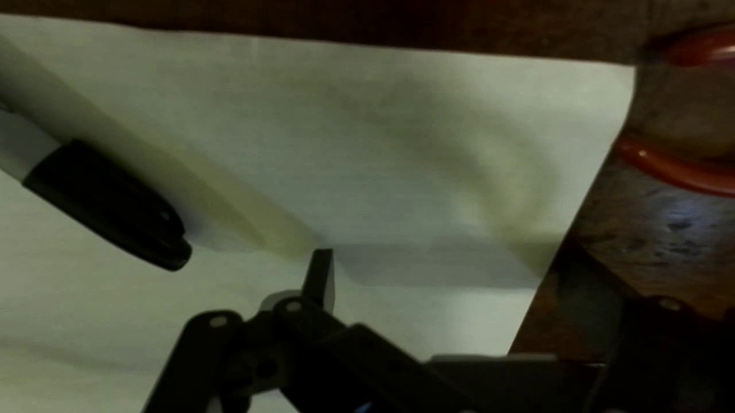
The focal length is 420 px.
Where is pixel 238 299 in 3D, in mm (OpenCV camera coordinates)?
(-56, 39, 179)

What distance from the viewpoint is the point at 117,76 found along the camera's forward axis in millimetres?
115

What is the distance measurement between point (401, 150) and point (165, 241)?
0.277 ft

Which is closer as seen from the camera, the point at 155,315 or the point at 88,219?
the point at 88,219

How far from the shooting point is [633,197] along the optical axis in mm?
135

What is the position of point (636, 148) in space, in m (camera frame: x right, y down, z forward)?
(0.076, -0.017, 0.120)

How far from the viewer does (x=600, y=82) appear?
0.357 feet

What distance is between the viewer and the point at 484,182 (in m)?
0.132

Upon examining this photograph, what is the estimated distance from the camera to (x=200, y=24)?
0.105 m

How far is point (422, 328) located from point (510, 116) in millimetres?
106

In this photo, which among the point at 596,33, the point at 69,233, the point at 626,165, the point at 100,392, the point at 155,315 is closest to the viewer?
the point at 596,33

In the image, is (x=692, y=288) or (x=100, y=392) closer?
(x=692, y=288)

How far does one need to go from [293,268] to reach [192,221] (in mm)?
41

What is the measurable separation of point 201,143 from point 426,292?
0.329 ft

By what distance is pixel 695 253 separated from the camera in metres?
0.149

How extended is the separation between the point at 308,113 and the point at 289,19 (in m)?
0.025

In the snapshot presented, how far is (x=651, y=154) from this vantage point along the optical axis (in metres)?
0.121

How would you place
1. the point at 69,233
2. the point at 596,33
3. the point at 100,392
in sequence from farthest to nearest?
1. the point at 100,392
2. the point at 69,233
3. the point at 596,33

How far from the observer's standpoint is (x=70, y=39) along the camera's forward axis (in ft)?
0.357

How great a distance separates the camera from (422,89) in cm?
11.3

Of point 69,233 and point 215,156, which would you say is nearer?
point 215,156

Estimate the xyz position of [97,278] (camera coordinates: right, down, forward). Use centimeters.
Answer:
(-11.3, 2.9, 17.5)

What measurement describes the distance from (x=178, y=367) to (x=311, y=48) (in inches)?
3.20
